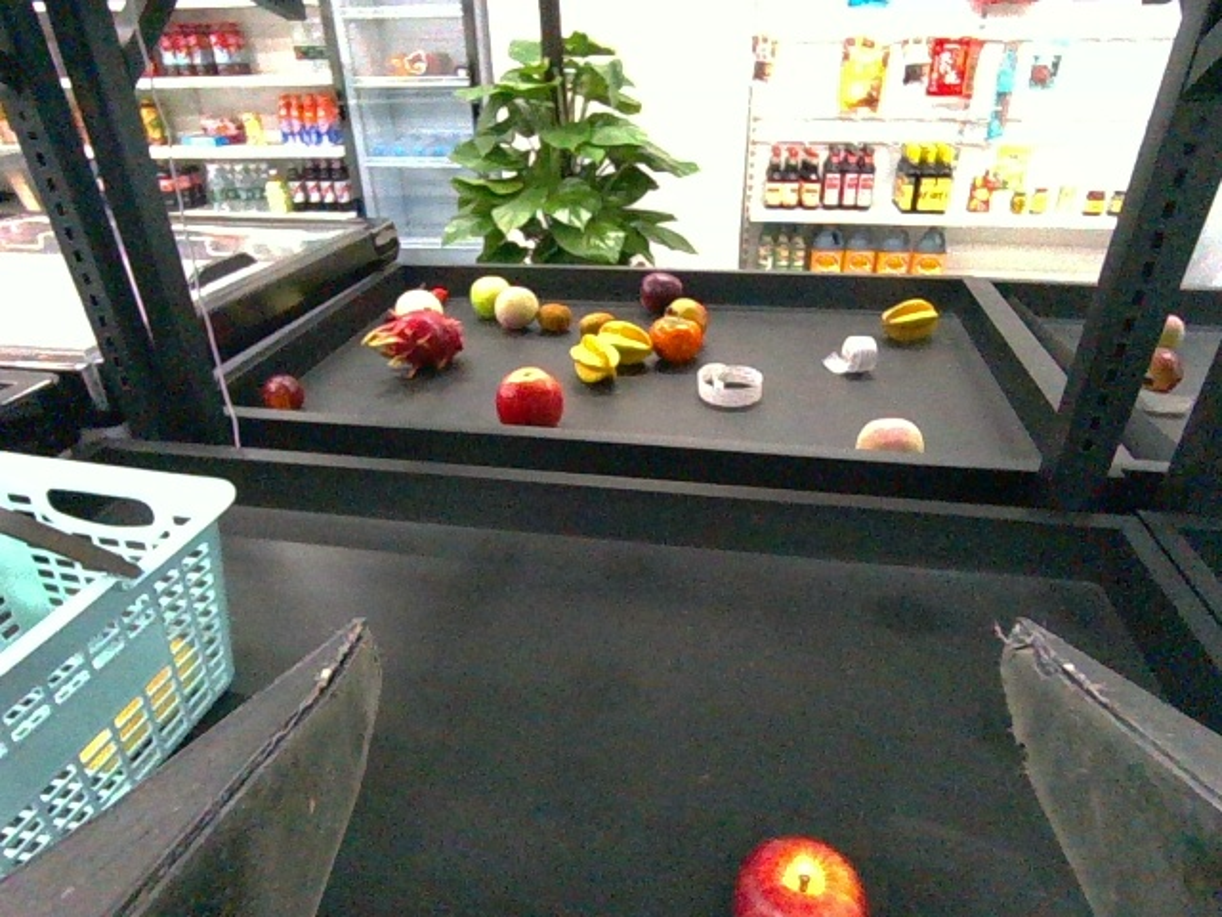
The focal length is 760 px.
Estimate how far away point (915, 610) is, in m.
0.736
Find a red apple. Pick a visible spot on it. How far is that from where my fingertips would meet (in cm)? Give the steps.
Where the fingertips would meet: pixel (672, 639), depth ~ 10.0 cm
Red apple: pixel (800, 881), depth ~ 45.5 cm
Forward = object depth - fingertip depth = 45.5 - 10.0 = 35.5 cm
Right of the fingertips ~ 10.6 cm
Down from the fingertips ~ 22.7 cm
Distance = sqrt(forward**2 + right**2 + down**2) = sqrt(35.5**2 + 10.6**2 + 22.7**2) = 43.4 cm
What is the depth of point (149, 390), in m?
0.942
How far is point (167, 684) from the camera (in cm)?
55.9
